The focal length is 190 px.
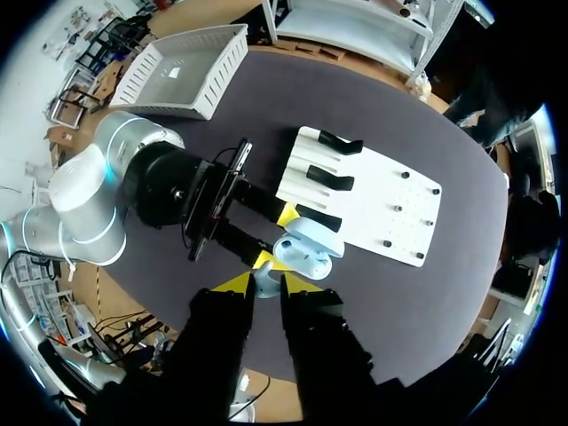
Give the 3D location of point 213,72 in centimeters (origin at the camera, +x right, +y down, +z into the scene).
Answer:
(-10.2, -23.2, 25.0)

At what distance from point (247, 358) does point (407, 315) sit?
339 millimetres

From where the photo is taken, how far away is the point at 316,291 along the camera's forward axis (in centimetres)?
8.4

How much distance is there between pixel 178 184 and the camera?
13.6cm

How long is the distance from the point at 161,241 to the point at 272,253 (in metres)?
0.286

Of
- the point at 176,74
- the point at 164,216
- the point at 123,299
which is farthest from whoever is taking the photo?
the point at 123,299

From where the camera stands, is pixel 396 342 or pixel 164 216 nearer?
pixel 164 216

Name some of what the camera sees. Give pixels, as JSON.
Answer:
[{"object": "small pale earbud", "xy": [264, 286]}]

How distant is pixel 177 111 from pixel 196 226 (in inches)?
10.33

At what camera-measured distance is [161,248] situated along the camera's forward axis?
33.1cm

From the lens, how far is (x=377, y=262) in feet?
0.887

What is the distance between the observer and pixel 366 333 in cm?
26.3

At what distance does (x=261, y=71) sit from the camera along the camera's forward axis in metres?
0.320

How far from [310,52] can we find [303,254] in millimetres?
1556

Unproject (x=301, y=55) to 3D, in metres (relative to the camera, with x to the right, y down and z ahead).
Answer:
(0.217, -1.163, 1.079)

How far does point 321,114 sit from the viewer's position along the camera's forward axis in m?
0.298

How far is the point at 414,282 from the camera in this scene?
25.5cm

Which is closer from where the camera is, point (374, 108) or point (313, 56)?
point (374, 108)
